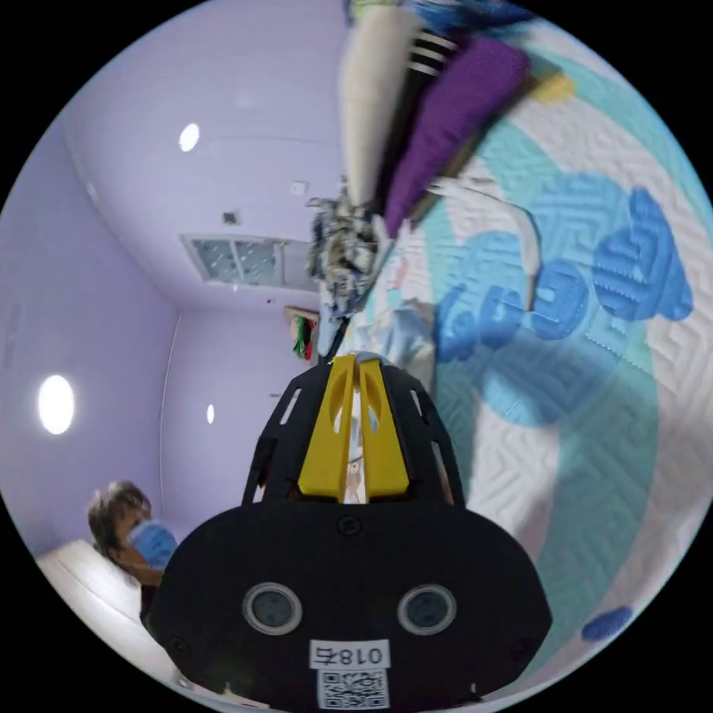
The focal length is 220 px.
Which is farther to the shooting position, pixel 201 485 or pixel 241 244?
pixel 201 485

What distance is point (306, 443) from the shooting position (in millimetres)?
71

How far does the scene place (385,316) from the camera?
0.357 meters

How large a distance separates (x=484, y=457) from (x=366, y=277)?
1.347 feet

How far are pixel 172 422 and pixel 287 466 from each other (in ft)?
11.347

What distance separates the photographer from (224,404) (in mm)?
2517

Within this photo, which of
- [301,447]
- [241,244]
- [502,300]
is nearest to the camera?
[301,447]

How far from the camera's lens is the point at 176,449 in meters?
2.222

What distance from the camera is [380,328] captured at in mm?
370

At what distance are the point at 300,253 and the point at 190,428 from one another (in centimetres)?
263.9

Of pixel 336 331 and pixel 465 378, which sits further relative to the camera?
pixel 336 331

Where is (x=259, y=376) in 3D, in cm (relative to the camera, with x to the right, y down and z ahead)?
(-128.7, 26.5, 269.7)

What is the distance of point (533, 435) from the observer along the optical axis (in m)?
0.104

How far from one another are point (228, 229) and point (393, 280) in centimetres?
163.7

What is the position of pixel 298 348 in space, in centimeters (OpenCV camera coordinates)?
(-72.1, -10.2, 263.6)

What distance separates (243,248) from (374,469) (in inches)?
79.44

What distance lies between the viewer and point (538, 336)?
0.370ft

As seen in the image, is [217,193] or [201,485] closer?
[217,193]

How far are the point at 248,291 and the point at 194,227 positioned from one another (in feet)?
3.585

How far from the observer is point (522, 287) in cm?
12.8

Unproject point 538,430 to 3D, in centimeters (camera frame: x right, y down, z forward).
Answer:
(11.3, 4.5, 10.1)

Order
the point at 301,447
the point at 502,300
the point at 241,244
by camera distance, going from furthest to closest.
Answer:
the point at 241,244 > the point at 502,300 > the point at 301,447

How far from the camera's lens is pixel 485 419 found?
14.8 cm
